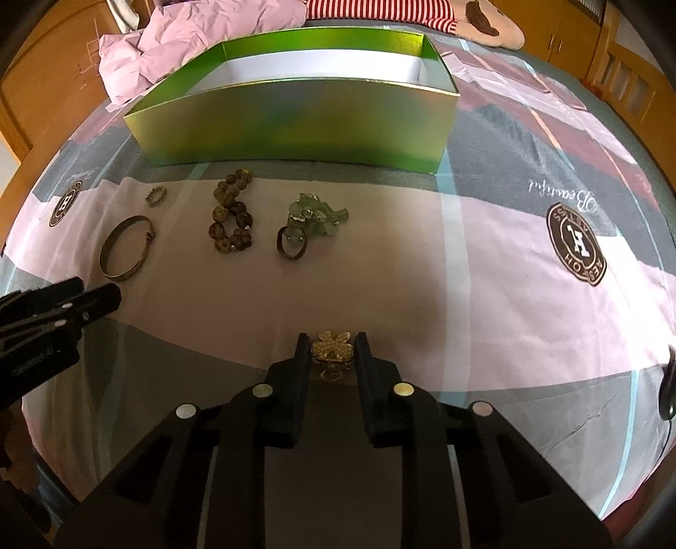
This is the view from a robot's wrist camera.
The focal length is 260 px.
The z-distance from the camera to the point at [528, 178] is 18.0 cm.
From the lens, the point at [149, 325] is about 13.6 cm away.
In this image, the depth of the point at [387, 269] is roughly 14.7 cm.
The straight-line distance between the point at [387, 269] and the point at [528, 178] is 17.7 cm.
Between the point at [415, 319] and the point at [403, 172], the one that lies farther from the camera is the point at [403, 172].
